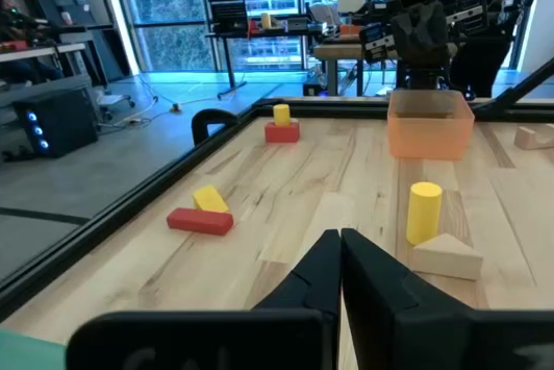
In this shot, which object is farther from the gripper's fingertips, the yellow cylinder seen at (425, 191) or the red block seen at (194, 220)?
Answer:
the red block
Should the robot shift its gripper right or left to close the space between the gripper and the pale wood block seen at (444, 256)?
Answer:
right
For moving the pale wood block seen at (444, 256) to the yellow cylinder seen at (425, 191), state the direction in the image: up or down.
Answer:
up
